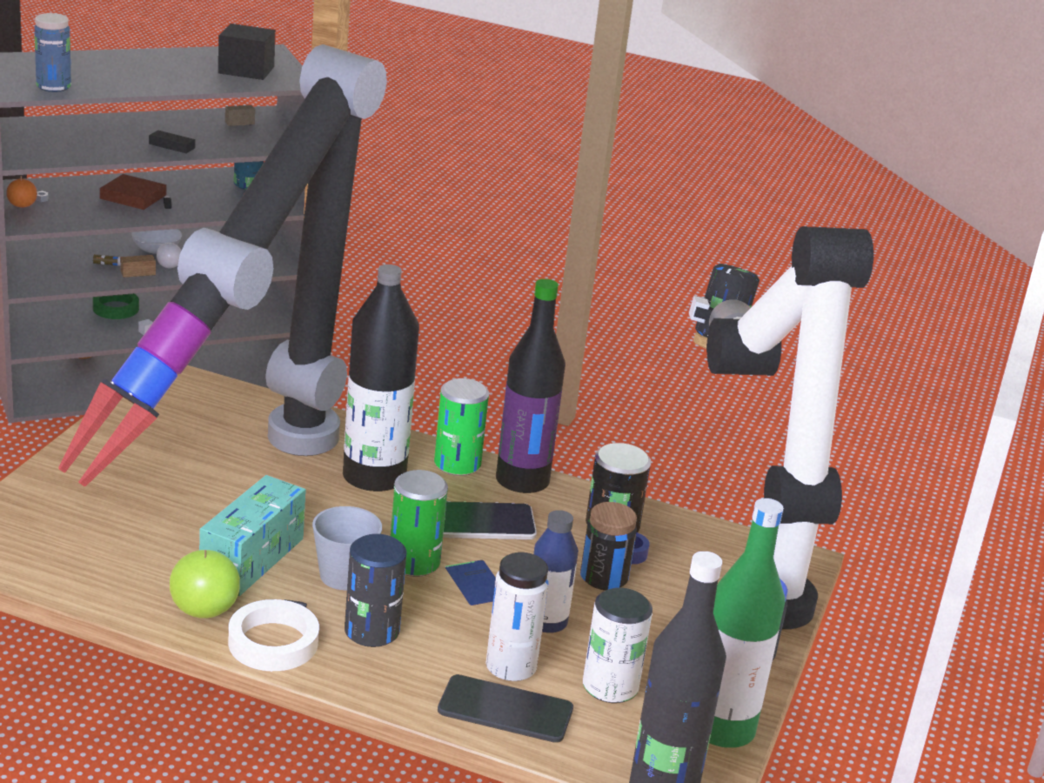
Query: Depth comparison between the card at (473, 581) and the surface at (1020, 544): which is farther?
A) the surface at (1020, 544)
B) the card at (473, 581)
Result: A
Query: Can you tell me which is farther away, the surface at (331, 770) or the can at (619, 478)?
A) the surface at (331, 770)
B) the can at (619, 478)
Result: A
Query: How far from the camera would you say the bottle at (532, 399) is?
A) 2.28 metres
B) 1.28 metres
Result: A
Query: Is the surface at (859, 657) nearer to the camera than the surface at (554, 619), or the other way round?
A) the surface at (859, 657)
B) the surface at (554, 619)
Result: B
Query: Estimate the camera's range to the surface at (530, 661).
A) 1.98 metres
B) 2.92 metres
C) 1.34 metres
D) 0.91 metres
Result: A
